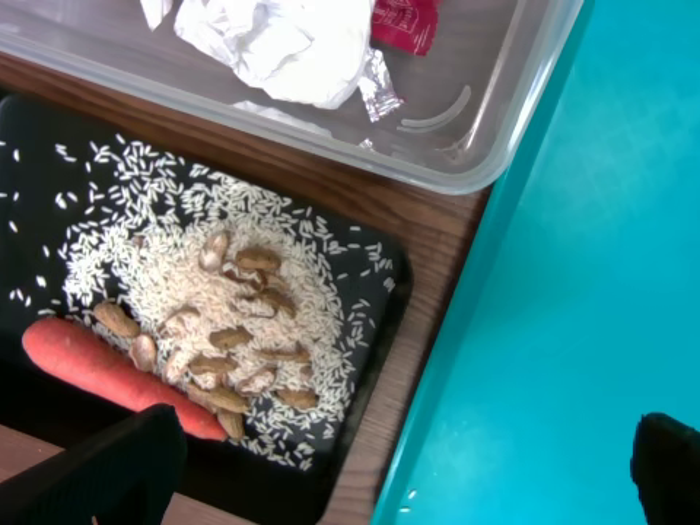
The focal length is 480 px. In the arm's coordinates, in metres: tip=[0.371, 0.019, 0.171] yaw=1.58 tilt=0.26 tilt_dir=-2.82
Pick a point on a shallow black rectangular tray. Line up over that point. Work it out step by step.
Shallow black rectangular tray: at (270, 493)
Going straight down, the gripper lands at: (435, 259)
Offset right in the picture ≈ -0.099 m
Offset up in the picture ≈ -0.148 m
Picture right, in the arm's axes = (cos(yaw), sin(yaw)) = (cos(1.58), sin(1.58)) = (-0.009, 1.000)
Picture up, in the arm's axes = (-sin(yaw), cos(yaw)) = (-1.000, -0.009)
Move = offset right × picture right + offset up × picture up = -0.099 × (-0.009, 1.000) + (-0.148) × (-1.000, -0.009) = (0.149, -0.098) m
Goal = tip + move = (0.371, 0.019) + (0.149, -0.098) = (0.520, -0.079) m
Length of the move = √(0.149² + (-0.098)²) = 0.178 m
Already lined up (within 0.02 m)? 0.178 ≥ 0.02, so no
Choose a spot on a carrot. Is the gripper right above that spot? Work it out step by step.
Carrot: at (66, 350)
Going straight down, the gripper lands at: (435, 259)
Offset right in the picture ≈ -0.217 m
Offset up in the picture ≈ -0.056 m
Picture right, in the arm's axes = (cos(yaw), sin(yaw)) = (cos(1.58), sin(1.58)) = (-0.009, 1.000)
Picture up, in the arm's axes = (-sin(yaw), cos(yaw)) = (-1.000, -0.009)
Move = offset right × picture right + offset up × picture up = -0.217 × (-0.009, 1.000) + (-0.056) × (-1.000, -0.009) = (0.058, -0.216) m
Goal = tip + move = (0.371, 0.019) + (0.058, -0.216) = (0.429, -0.197) m
Length of the move = √(0.058² + (-0.216)²) = 0.224 m
Lined up (within 0.02 m)? 0.224 ≥ 0.02, so no
